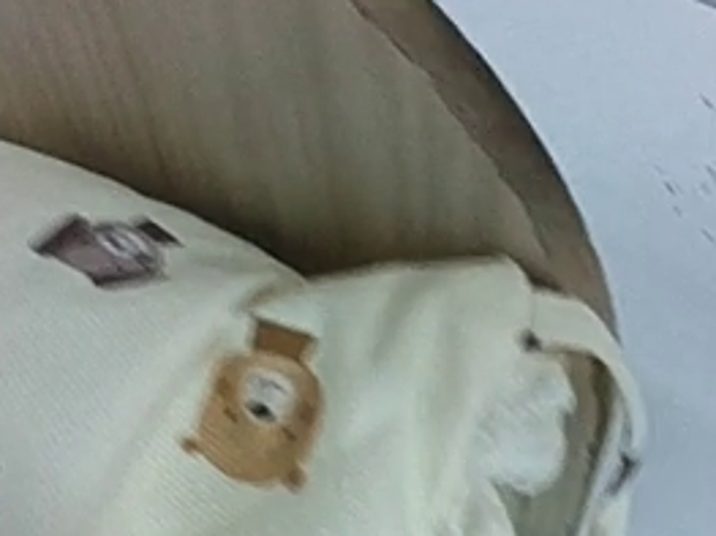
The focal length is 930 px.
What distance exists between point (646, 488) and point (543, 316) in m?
0.197

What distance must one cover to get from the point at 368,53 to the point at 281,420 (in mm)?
64

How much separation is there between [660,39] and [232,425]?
42.4cm

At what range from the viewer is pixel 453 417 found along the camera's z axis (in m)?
0.158

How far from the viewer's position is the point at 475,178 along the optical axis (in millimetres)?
165

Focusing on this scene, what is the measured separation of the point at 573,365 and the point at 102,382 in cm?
8.8

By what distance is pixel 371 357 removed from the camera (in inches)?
6.34

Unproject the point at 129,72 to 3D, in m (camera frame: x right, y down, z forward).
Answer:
(-0.049, -0.043, 0.194)

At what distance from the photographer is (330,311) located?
167 millimetres

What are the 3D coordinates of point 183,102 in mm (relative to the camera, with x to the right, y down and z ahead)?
(-37, -35, 191)

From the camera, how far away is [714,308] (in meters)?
0.384

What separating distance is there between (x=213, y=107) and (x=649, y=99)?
13.37 inches

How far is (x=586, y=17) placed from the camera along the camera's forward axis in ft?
1.684

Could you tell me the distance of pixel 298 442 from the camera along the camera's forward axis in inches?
6.02

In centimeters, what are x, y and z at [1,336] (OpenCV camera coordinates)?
(-6.5, 1.1, 16.1)

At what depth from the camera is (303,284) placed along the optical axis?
0.572 ft

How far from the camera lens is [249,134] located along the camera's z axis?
0.187 m
